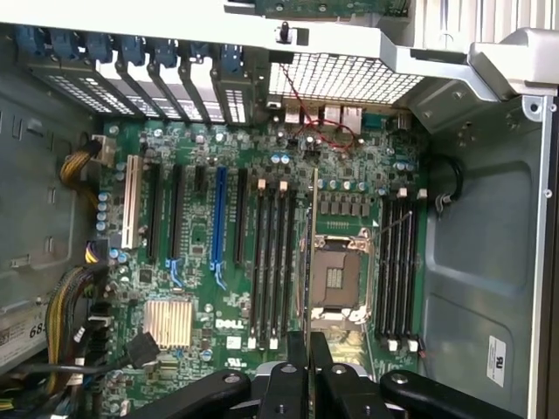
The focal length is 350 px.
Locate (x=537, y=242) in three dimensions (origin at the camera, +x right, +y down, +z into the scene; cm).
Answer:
(15.1, 1.7, 19.8)

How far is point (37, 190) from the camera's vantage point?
24.7 centimetres

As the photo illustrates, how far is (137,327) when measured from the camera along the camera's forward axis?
0.33m

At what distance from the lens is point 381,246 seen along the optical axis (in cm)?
34.4

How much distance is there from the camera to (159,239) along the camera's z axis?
33.1cm

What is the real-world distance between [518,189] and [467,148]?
71 mm

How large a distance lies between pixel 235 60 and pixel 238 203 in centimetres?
14.5

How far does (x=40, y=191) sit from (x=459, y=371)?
35.7 centimetres

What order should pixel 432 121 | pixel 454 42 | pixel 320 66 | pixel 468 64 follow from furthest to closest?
pixel 454 42 → pixel 432 121 → pixel 320 66 → pixel 468 64

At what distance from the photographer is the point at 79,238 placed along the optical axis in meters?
0.31

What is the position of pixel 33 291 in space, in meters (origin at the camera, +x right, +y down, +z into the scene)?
(-0.180, 0.058, 0.250)

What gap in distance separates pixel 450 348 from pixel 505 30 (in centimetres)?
34.6

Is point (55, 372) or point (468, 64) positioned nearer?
point (468, 64)

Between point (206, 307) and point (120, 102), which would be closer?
point (120, 102)

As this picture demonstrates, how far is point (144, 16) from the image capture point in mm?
181

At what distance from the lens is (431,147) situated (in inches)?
13.72

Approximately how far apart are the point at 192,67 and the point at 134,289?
214mm

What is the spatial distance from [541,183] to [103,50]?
0.28 m

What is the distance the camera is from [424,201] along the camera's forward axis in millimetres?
343

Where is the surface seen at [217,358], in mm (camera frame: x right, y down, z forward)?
(-59, 141, 333)

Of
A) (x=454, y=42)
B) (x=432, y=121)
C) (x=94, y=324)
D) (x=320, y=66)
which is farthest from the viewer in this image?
(x=454, y=42)

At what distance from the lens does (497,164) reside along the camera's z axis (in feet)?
0.81

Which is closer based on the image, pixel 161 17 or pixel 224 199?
pixel 161 17
